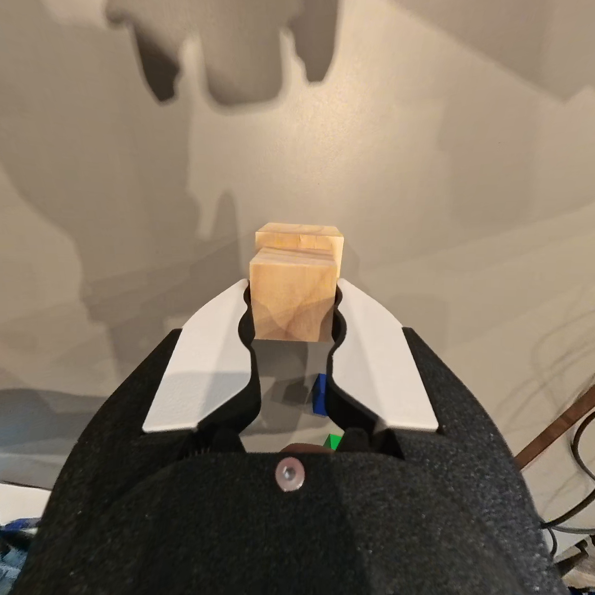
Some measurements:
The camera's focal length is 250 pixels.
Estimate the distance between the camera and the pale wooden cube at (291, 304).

I'd say 11.7 centimetres.

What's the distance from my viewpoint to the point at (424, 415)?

Close to 6.4 centimetres.

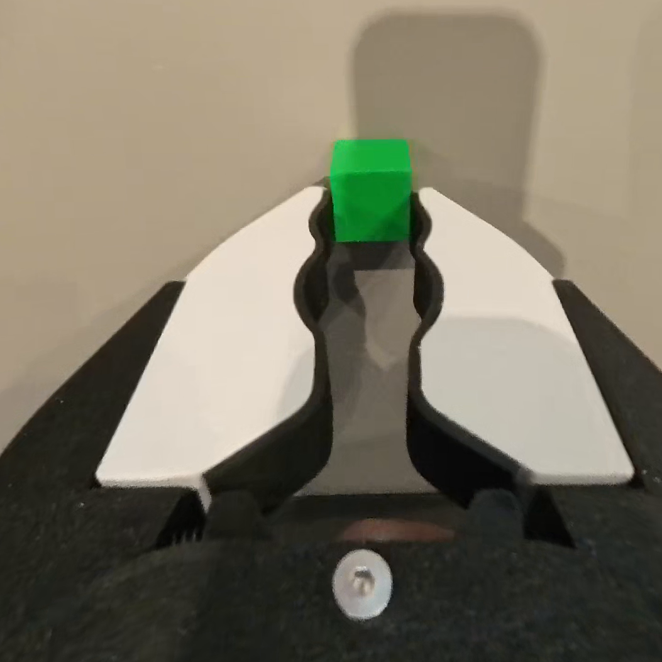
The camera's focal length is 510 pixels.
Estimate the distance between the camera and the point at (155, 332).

I'd say 8.8 centimetres.

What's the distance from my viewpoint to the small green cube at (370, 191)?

Close to 11.8 centimetres.

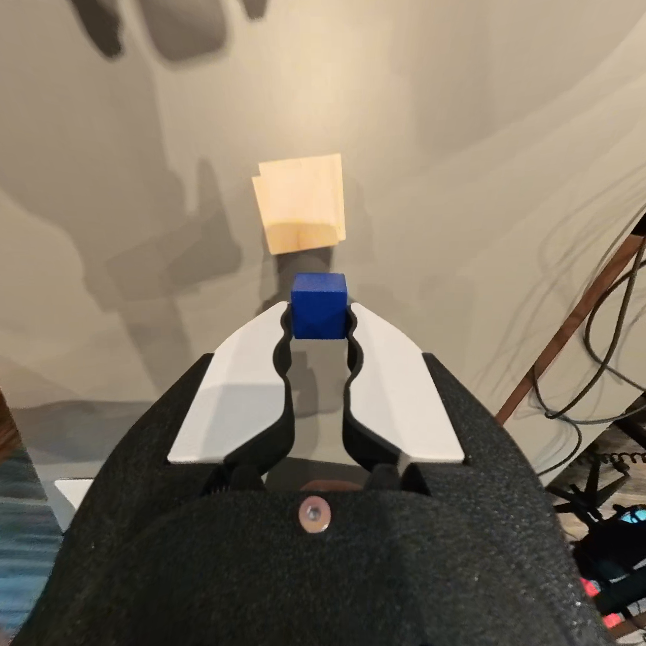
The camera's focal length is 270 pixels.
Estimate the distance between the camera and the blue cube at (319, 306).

I'd say 12.3 centimetres.

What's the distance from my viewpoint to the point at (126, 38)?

Close to 16.9 centimetres.

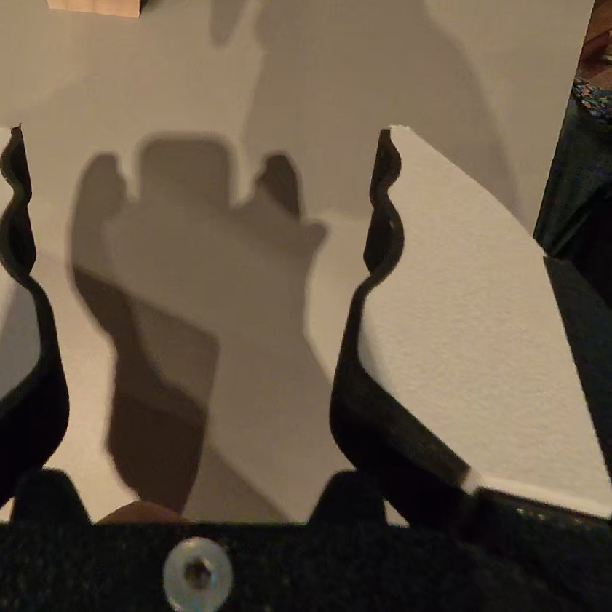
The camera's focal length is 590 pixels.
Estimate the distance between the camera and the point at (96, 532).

I'd say 5.5 centimetres.

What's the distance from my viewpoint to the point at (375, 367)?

Close to 7.7 centimetres.

